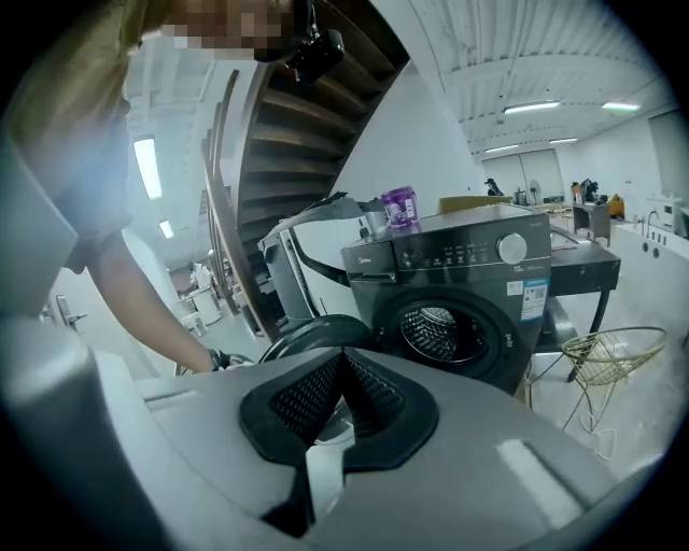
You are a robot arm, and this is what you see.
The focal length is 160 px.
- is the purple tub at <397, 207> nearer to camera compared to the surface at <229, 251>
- Yep
